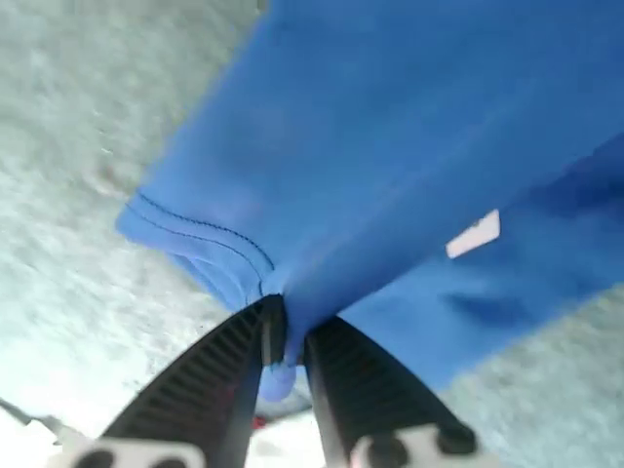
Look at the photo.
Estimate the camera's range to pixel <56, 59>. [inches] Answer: It's 6.6 in away.
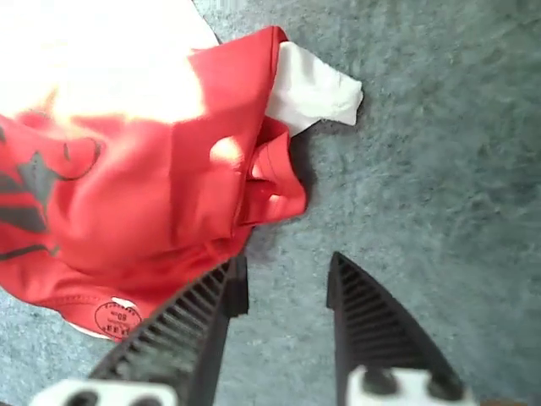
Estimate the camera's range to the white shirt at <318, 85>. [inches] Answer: It's 7.7 in away.
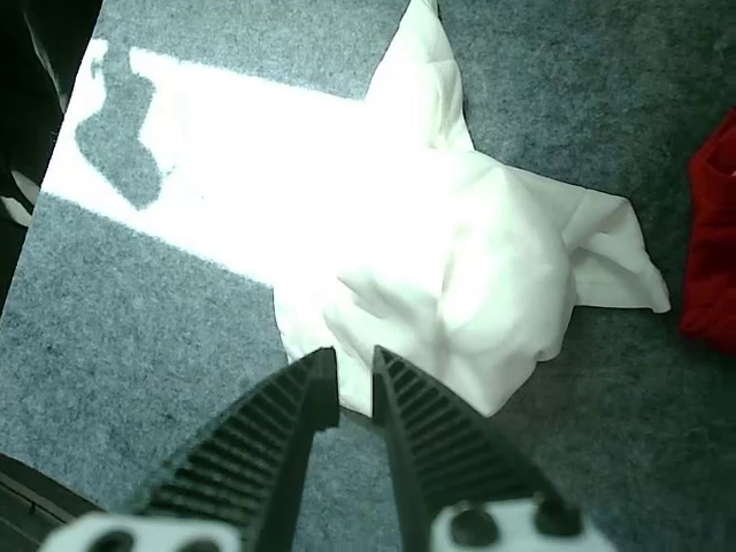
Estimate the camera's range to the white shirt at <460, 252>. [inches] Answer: It's 9.7 in away.
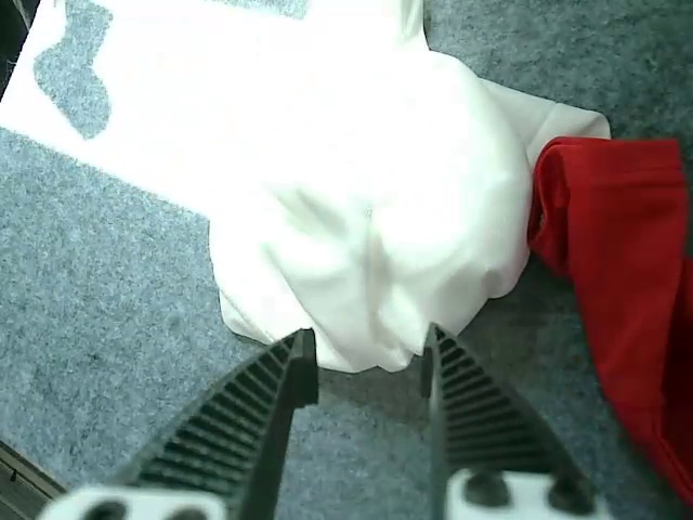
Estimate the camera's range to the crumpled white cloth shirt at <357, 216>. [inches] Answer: It's 7.3 in away.
